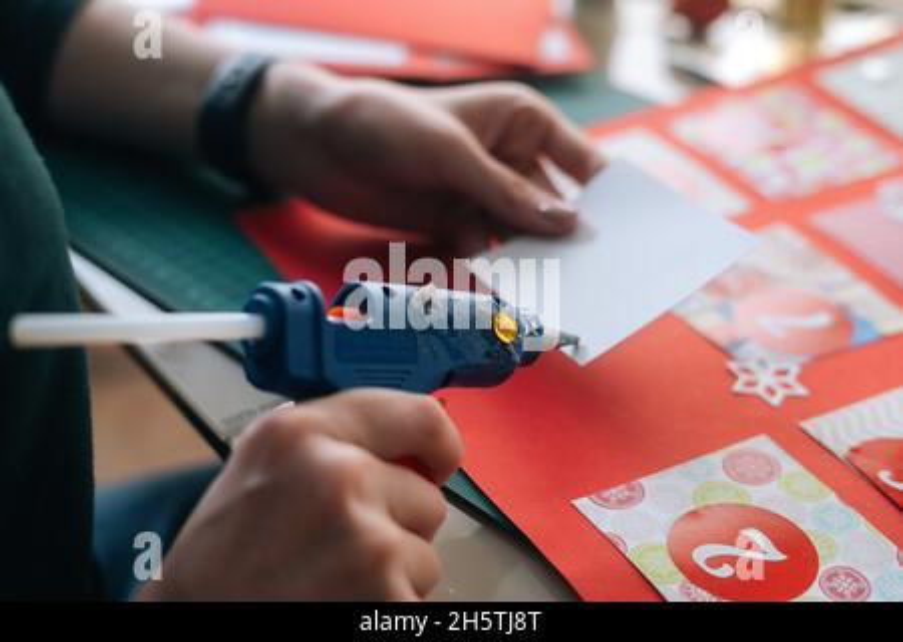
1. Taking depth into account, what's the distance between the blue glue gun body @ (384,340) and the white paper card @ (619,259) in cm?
14.7 centimeters
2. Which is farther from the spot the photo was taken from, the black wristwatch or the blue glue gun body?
the black wristwatch
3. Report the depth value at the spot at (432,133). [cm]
67.7 centimeters
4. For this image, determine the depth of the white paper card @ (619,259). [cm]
64.4 centimeters
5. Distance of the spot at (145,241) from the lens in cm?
70.3 centimeters
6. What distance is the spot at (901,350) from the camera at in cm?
63.3 centimeters
